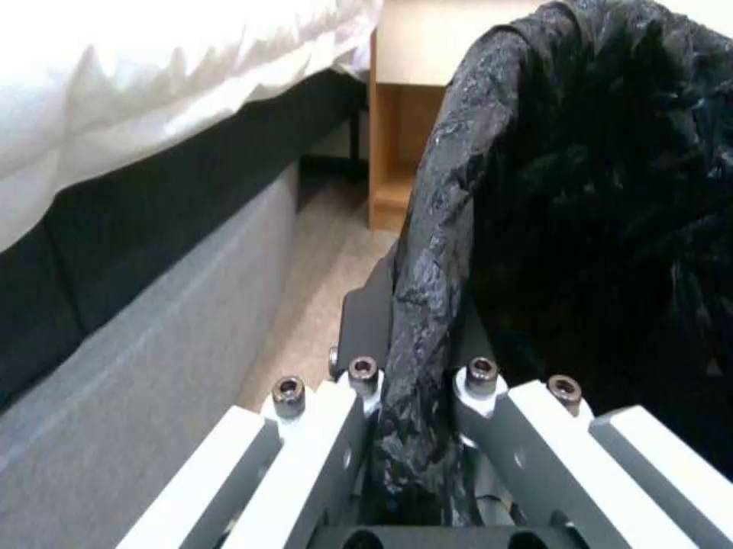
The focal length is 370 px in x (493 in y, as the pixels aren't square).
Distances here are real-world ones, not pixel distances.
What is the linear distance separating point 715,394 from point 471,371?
172mm

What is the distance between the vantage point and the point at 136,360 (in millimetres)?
357

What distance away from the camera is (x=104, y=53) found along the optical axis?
239mm

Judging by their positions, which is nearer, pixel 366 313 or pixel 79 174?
pixel 366 313

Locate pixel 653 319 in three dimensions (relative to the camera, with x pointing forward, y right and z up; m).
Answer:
(0.198, 0.152, -0.017)

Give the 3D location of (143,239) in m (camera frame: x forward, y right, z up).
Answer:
(0.372, -0.225, 0.029)

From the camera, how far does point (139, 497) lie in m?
0.374

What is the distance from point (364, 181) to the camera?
4.011ft

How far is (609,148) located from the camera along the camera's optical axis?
16.8cm

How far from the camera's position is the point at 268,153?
0.599 meters

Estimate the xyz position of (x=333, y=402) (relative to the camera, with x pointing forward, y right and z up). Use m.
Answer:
(0.090, -0.009, -0.022)

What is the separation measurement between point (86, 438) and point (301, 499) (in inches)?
13.39

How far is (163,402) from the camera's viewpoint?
15.48 inches

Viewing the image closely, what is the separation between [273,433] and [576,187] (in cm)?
16.1

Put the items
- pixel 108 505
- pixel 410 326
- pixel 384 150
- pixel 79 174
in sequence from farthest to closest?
pixel 384 150, pixel 108 505, pixel 79 174, pixel 410 326

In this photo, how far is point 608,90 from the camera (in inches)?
5.98

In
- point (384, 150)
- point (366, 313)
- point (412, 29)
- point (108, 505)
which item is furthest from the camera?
point (384, 150)

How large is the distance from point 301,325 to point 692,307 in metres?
0.570

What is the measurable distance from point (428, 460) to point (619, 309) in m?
0.169

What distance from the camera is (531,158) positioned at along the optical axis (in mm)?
162

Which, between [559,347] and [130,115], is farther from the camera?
[130,115]

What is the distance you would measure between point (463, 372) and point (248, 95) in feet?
1.351

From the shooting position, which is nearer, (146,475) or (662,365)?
(662,365)
